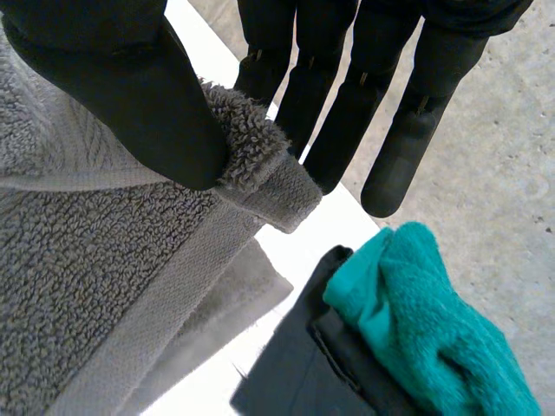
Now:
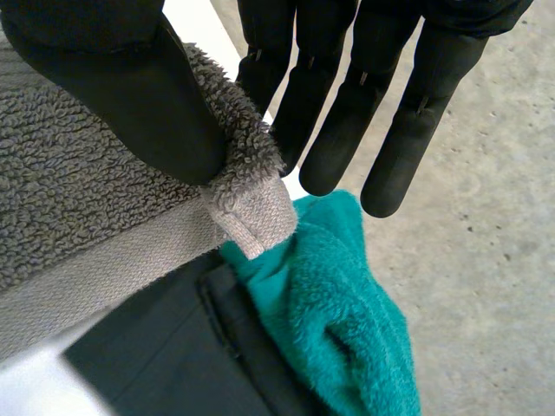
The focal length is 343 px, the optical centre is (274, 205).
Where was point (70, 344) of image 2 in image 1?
[233, 393]
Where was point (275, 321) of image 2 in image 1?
[388, 352]
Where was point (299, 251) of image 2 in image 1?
[394, 287]
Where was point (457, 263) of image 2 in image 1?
[543, 267]
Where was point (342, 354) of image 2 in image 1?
[458, 374]
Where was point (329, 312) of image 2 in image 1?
[440, 338]
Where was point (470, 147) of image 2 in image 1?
[527, 151]
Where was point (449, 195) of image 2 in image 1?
[517, 201]
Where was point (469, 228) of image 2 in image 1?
[547, 229]
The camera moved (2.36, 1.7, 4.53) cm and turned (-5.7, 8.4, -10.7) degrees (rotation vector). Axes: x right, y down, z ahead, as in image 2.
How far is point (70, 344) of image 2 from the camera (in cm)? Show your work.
Match in image 1: (233, 393)
Lens distortion: small
Without the rotation = (233, 393) rotated by (5.7, -8.4, 10.7) degrees = (153, 341)
Disparity in x = 153 - 70 = 83 px
Pixels from centre = 153 - 274 = -121 px
Depth = (focal length × move right - pixels from centre × move ahead) / disparity = (343 × 2.36 - (-121) × 4.53) / 83 = (809.48 - (-548.13)) / 83 = 1357.61 / 83 = 16.4 cm
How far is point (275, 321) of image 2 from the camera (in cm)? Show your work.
Match in image 1: (388, 352)
Lens distortion: small
Without the rotation = (388, 352) rotated by (5.7, -8.4, 10.7) degrees = (308, 322)
Disparity in x = 308 - 275 = 33 px
Pixels from centre = 308 - 274 = 34 px
Depth = (focal length × move right - pixels from centre × move ahead) / disparity = (343 × 2.36 - 34 × 4.53) / 33 = (809.48 - 154.02) / 33 = 655.46 / 33 = 19.9 cm
